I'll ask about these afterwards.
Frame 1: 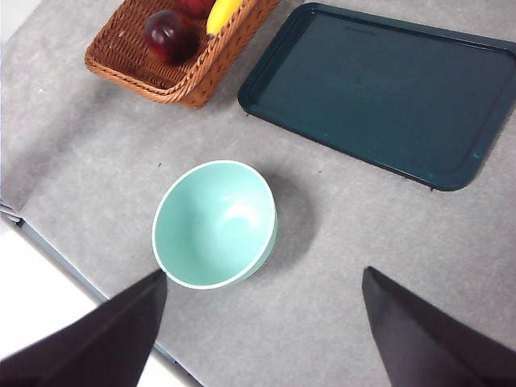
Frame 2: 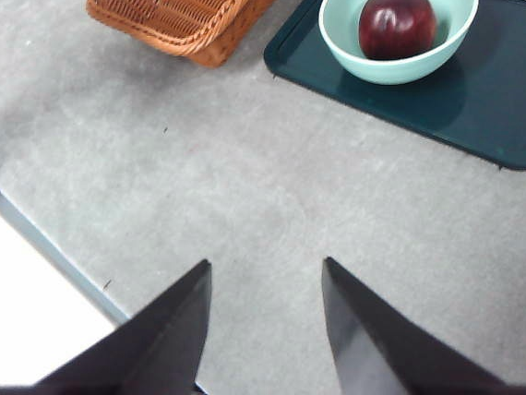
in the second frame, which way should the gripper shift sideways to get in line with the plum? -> right
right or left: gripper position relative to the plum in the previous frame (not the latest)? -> right
